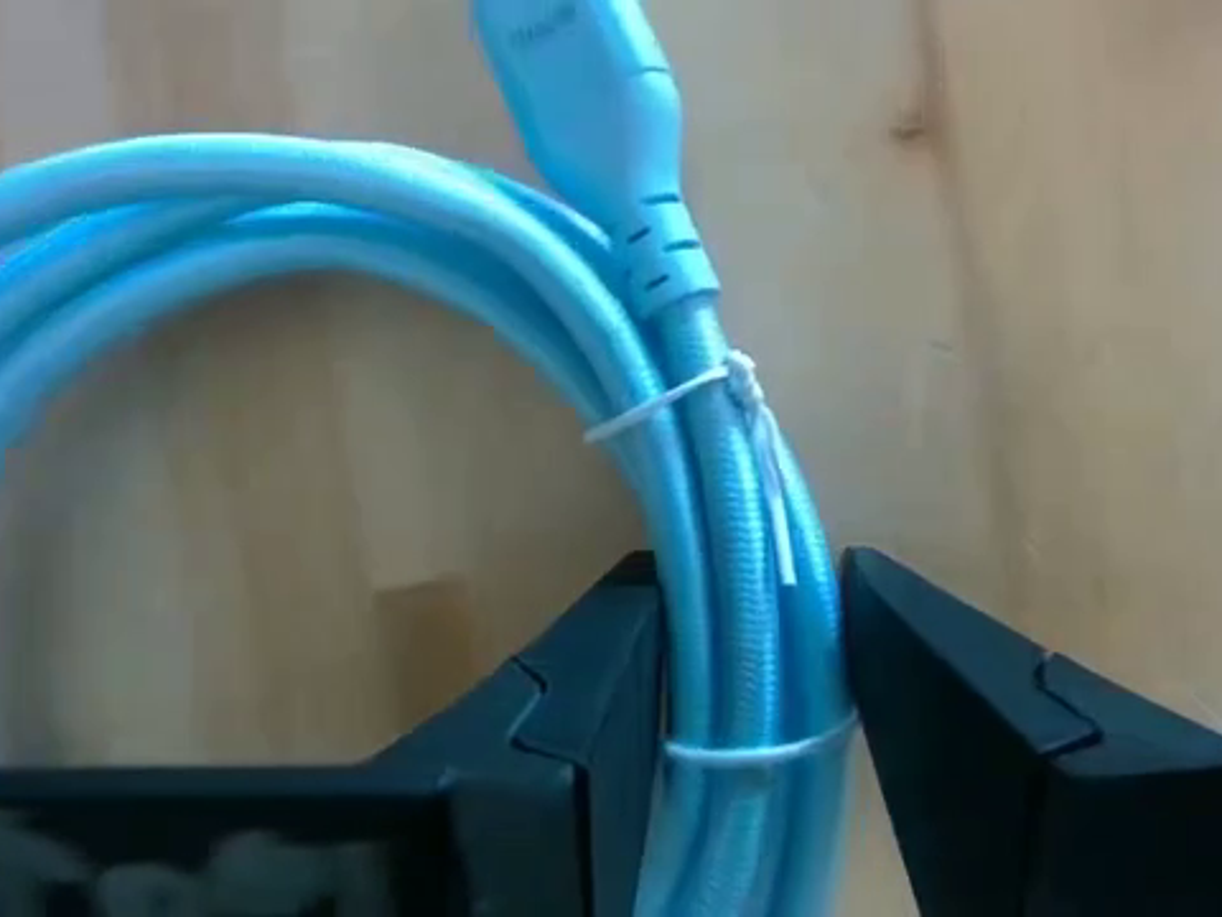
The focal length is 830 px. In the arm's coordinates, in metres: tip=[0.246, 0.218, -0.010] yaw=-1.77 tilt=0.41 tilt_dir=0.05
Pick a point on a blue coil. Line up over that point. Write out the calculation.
Blue coil: pixel (744, 668)
Going straight down, the gripper lands at: (775, 595)
Offset right in the picture: about -0.004 m
Offset up in the picture: about -0.006 m
Picture right, in the arm's axes = (cos(yaw), sin(yaw)) = (cos(-1.77), sin(-1.77)) = (-0.198, -0.980)
Picture up, in the arm's axes = (-sin(yaw), cos(yaw)) = (0.980, -0.198)
Move = offset right * picture right + offset up * picture up = -0.004 * (-0.198, -0.980) + (-0.006) * (0.980, -0.198) = (-0.005, 0.005) m
Target = tip + move = (0.246, 0.218) + (-0.005, 0.005) = (0.241, 0.223) m
Length of the move = sqrt((-0.005)^2 + 0.005^2) = 0.007 m
Lined up already (within 0.02 m)? 0.007 < 0.02, so yes
